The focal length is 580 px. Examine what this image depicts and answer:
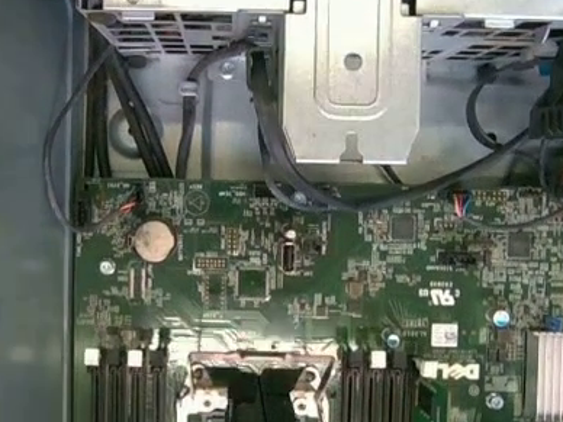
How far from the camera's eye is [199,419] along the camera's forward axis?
0.29 m

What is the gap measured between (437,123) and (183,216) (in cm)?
13.9

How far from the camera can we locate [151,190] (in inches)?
11.05

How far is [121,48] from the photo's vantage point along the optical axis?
0.876ft

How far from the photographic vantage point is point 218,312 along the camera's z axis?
0.29 meters

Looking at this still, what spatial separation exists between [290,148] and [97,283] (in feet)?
0.45

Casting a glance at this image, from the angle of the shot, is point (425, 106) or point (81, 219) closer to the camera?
point (81, 219)

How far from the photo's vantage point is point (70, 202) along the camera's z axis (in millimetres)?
271

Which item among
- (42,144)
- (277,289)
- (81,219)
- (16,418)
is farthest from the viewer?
(277,289)

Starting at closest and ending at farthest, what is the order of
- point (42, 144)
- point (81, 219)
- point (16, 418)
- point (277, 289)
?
point (16, 418), point (42, 144), point (81, 219), point (277, 289)

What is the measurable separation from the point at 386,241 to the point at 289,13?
0.443 feet

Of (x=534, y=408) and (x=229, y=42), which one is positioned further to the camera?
(x=534, y=408)

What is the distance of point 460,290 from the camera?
29.9 centimetres

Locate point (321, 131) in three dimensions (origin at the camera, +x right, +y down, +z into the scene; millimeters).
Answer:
(14, -28, 204)

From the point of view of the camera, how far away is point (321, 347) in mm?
295

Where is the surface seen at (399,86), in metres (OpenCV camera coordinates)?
(0.041, -0.044, 0.205)

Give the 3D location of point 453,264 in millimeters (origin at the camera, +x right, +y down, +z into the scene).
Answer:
(84, 26, 296)

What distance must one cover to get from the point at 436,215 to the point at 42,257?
18.7 centimetres

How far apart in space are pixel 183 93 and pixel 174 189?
50 millimetres

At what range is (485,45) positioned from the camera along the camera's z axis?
0.847 feet

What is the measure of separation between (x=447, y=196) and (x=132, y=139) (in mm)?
158

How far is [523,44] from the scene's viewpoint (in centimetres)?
25.5

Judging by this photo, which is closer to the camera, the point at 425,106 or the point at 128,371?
the point at 128,371
